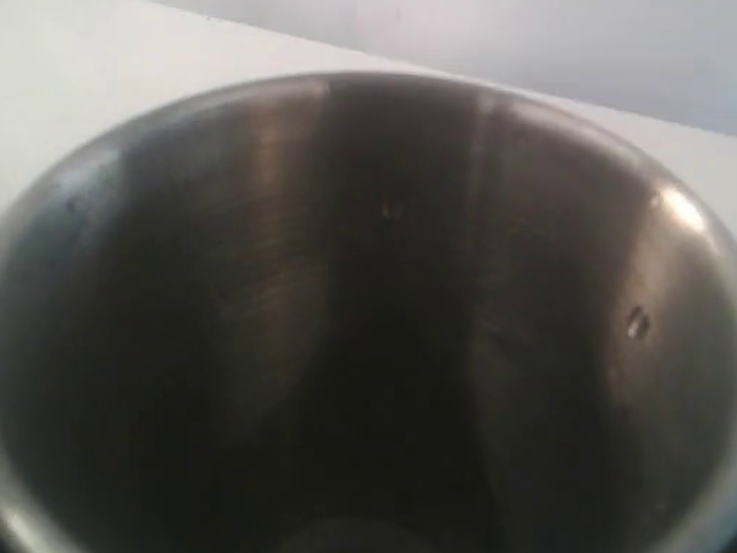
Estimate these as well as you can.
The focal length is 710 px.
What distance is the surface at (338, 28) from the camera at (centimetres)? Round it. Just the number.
45
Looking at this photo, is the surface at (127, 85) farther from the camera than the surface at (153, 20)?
no
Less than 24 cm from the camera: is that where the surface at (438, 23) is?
no
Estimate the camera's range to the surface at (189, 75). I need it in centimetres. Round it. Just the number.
41
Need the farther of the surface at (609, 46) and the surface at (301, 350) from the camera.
surface at (609, 46)
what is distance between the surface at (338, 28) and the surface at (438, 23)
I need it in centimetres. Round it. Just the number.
7
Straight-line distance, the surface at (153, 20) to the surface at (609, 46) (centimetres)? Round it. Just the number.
29
